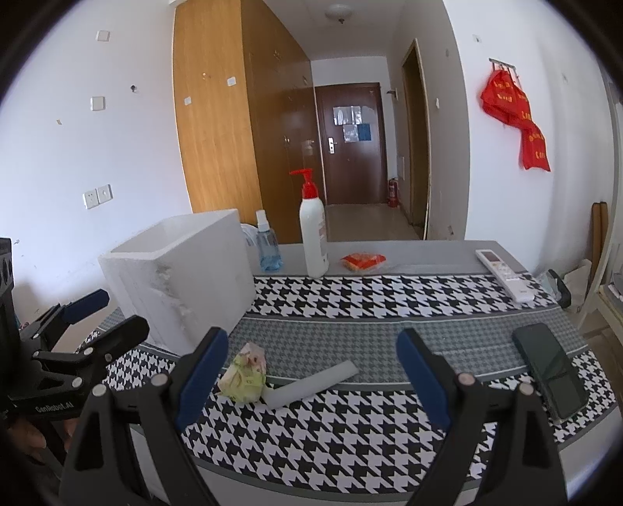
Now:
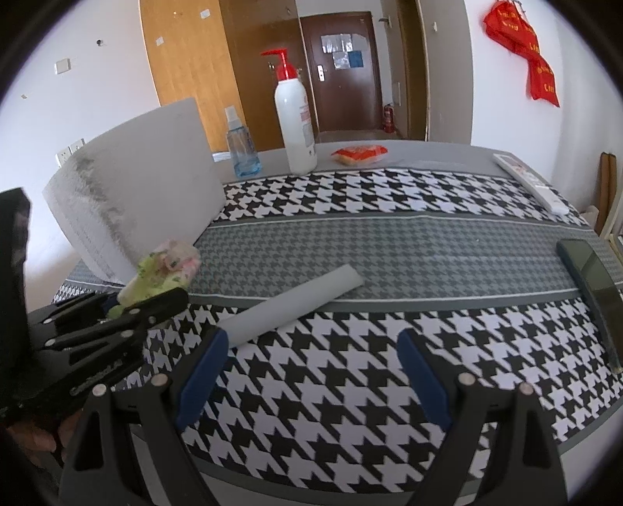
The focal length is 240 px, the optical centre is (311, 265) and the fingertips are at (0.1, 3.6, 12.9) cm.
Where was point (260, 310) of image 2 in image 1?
[292, 387]
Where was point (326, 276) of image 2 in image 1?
[334, 367]
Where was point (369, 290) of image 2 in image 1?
[362, 376]
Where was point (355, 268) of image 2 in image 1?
[354, 362]
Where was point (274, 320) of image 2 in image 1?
[301, 394]
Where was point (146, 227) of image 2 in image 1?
[203, 318]
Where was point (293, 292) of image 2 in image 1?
[313, 377]
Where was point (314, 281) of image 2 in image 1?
[327, 370]
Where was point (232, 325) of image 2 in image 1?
[272, 396]
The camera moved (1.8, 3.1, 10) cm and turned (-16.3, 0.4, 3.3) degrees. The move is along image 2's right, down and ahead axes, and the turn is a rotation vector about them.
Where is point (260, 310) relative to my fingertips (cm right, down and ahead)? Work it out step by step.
Same point in image 1: (292, 387)
Lens distortion: small
With the camera's turn undone = (292, 387) rotated by (16.3, -0.4, -3.3) degrees = (297, 311)
Disparity in x = 297 − 260 = 37 px
Pixels from centre = 297 − 311 = -14 px
Depth = (focal length × move right − pixels from centre × move ahead) / disparity = (240 × 1.8 − (-14) × 10) / 37 = (432 − (-140)) / 37 = 572 / 37 = 15.5 cm
Right of the camera ≈ -3.4 cm
Down from the camera ≈ 3.1 cm
Offset = (right, down, depth) − fingertips = (-3.4, 3.1, 15.5) − (0.1, 3.6, 12.9) = (-3.5, -0.5, 2.6) cm
If I closed now, would that point be between the fingertips? no
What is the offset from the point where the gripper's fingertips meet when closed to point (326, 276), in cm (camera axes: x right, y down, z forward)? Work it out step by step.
Same point in image 1: (334, 367)
Lens distortion: too large to triangulate
Depth by eye ≈ 17.1 cm
Right of the camera = (x − centre x) × depth / focal length = (326 − 311) × 17.1 / 240 = 1.1 cm
Down from the camera = (y − centre y) × depth / focal length = (276 − 265) × 17.1 / 240 = 0.8 cm
Offset = (right, down, depth) − fingertips = (1.1, 0.8, 17.1) − (0.1, 3.6, 12.9) = (1.0, -2.8, 4.2) cm
If I closed now, would that point be between the fingertips? no
